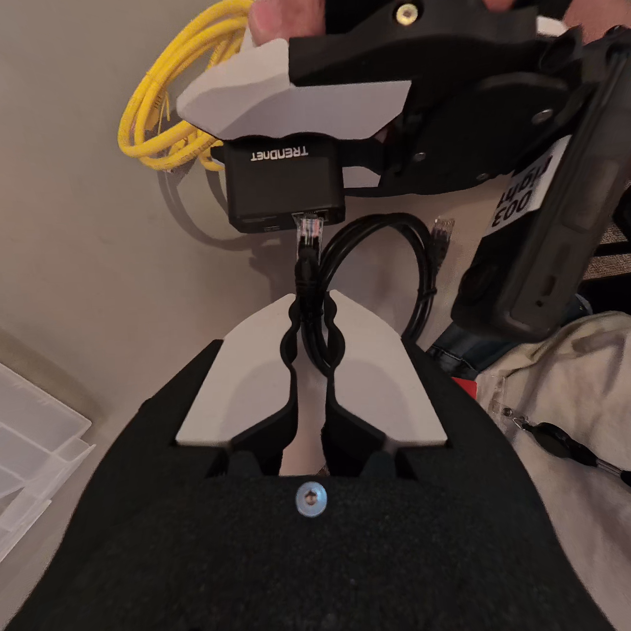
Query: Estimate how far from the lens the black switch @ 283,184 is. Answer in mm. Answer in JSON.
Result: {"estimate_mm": 113}
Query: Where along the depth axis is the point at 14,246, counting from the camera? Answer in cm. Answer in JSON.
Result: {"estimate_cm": 21.8}
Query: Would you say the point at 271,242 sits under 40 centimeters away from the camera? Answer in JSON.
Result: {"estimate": true}
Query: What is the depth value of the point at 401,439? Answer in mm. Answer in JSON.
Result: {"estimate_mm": 63}
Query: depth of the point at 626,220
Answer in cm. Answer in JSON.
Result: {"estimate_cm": 28.1}
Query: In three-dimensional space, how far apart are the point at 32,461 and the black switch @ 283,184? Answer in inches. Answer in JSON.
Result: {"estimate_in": 9.6}
